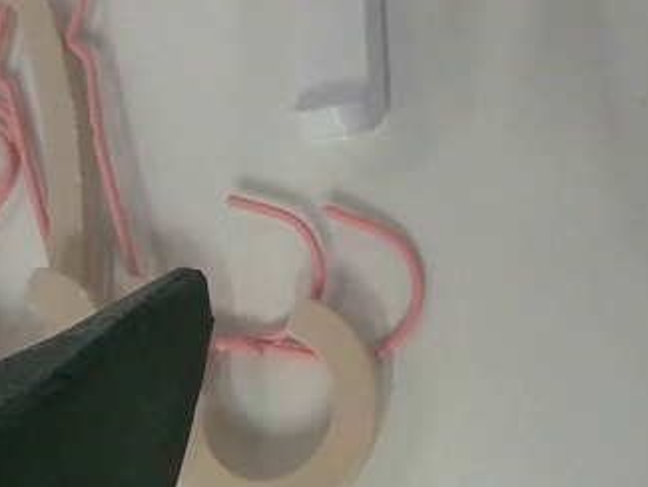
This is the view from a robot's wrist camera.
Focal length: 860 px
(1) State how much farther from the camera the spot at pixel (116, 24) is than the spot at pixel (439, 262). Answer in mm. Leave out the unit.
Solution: 92
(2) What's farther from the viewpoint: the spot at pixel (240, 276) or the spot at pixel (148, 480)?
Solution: spot at pixel (240, 276)
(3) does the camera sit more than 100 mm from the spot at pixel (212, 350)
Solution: yes
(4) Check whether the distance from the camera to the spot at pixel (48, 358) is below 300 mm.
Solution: yes
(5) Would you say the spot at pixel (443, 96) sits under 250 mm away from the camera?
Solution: no
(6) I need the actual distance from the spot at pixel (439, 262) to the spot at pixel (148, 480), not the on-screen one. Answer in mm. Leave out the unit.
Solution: 198
